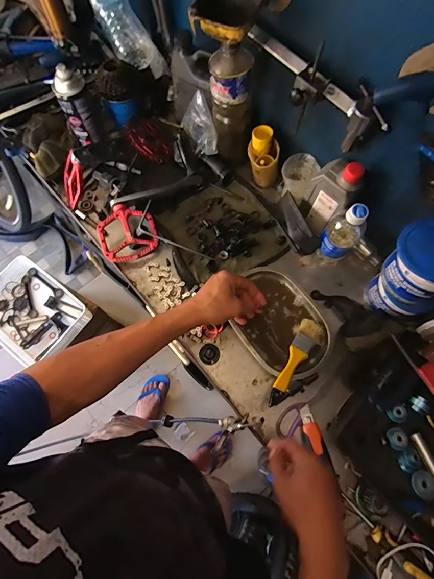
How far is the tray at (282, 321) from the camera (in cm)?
61.0
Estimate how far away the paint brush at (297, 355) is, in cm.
56.7
